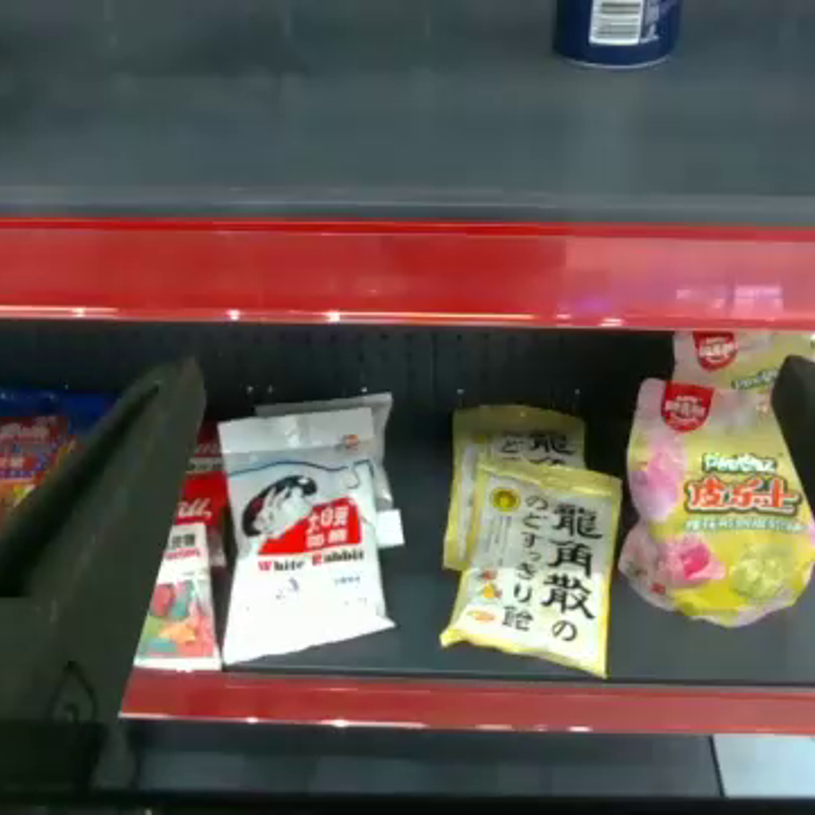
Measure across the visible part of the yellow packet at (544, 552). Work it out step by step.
True size ≈ 12.6 cm
Edge pixels: (469, 538), (613, 566)
Apparent size = √((613 - 469)² + (566 - 538)²) = 147 px
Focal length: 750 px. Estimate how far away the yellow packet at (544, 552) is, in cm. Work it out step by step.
Distance from the camera = focal length × true size / apparent size = 750 × 12.6 / 147 = 64.3 cm
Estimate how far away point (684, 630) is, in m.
0.632
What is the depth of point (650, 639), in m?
0.624
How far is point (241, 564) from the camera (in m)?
0.632
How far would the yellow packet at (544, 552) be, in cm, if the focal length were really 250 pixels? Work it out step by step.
Distance from the camera = focal length × true size / apparent size = 250 × 12.6 / 147 = 21.4 cm
